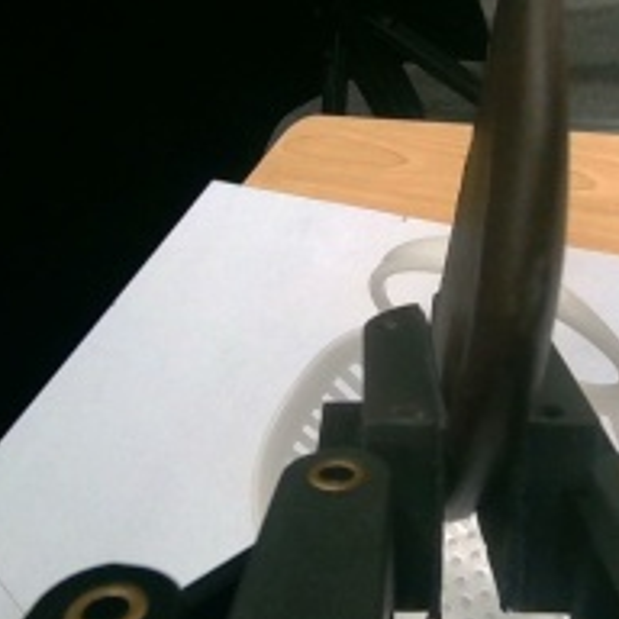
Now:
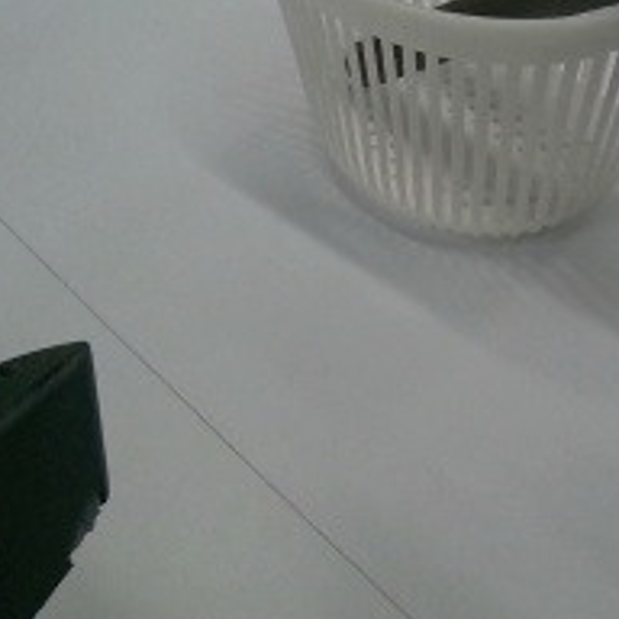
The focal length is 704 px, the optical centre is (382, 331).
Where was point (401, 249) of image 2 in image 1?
out of view
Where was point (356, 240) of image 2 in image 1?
out of view
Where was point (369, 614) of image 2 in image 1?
out of view
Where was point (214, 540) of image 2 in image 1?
out of view
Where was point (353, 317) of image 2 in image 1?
out of view
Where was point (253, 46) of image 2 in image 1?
hidden
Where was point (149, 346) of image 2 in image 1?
out of view
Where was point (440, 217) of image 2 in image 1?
out of view
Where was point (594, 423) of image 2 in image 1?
out of view
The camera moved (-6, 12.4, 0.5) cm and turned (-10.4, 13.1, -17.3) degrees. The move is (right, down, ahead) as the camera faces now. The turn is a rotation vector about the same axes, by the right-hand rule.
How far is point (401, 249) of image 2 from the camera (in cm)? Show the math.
In image 1: out of view, so can't triangulate
Estimated depth ≈ 25.4 cm
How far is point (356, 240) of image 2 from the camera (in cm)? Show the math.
In image 1: out of view, so can't triangulate
Estimated depth ≈ 25.8 cm
